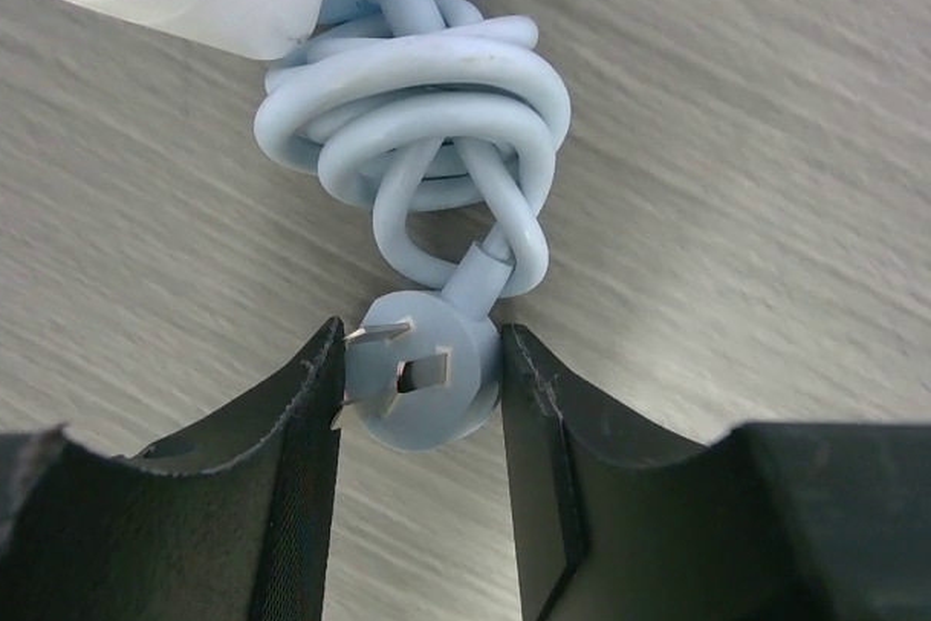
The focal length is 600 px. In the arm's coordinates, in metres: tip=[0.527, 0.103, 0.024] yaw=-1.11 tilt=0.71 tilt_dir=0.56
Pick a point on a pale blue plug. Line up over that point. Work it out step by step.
Pale blue plug: at (430, 389)
Where the gripper would land: (429, 335)
Gap right in the image ≈ 0.003 m
Gap up in the image ≈ -0.006 m
Image right, in the arm's axes = (cos(yaw), sin(yaw)) = (cos(-1.11), sin(-1.11)) = (0.445, -0.896)
Image up, in the arm's axes = (-sin(yaw), cos(yaw)) = (0.896, 0.445)
Move = gap right × image right + gap up × image up = 0.003 × (0.445, -0.896) + (-0.006) × (0.896, 0.445) = (-0.004, -0.005) m
Target = tip + move = (0.527, 0.103) + (-0.004, -0.005) = (0.523, 0.098) m
Length of the move = √((-0.004)² + (-0.005)²) = 0.006 m
Already lined up (within 0.02 m)? 0.006 < 0.02, so yes
